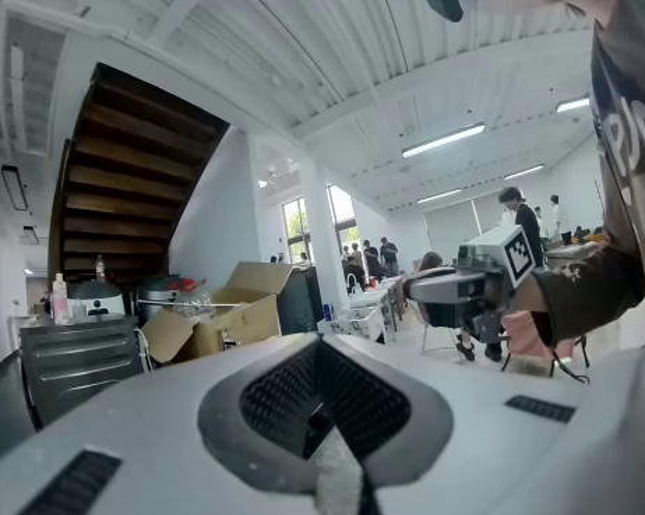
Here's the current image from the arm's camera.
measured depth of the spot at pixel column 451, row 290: 25cm
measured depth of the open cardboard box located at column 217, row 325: 99cm
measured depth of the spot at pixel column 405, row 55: 132cm
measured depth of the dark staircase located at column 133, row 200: 164cm
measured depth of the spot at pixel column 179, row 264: 232cm
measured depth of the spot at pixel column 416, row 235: 597cm
